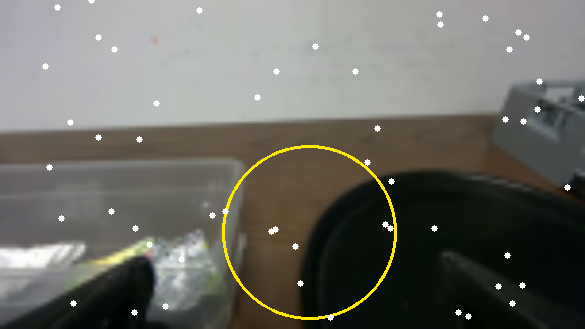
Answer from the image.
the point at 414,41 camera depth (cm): 55.4
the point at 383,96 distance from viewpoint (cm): 60.5
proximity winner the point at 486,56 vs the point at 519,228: point at 519,228
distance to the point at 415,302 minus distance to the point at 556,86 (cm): -24.1
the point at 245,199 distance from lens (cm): 39.6
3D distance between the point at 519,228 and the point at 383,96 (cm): 35.1
